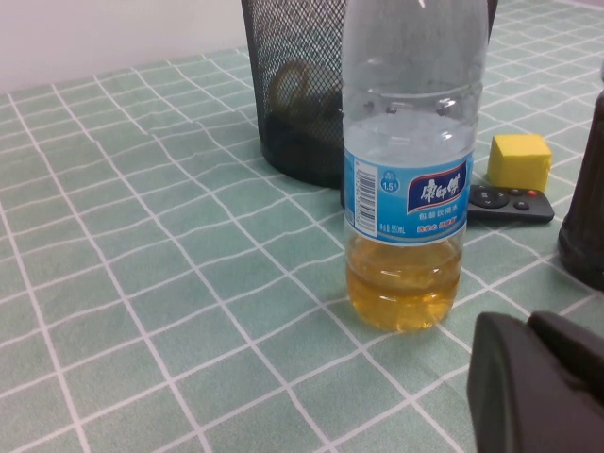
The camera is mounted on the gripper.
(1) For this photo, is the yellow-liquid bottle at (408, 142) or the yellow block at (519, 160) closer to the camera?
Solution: The yellow-liquid bottle.
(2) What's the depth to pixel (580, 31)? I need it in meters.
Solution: 0.763m.
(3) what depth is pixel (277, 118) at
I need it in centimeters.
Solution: 45.2cm.
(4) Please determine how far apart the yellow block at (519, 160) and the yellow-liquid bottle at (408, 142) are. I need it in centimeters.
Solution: 19.6cm.
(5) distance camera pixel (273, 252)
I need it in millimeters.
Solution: 384mm.
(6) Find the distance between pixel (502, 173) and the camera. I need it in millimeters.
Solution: 420mm.
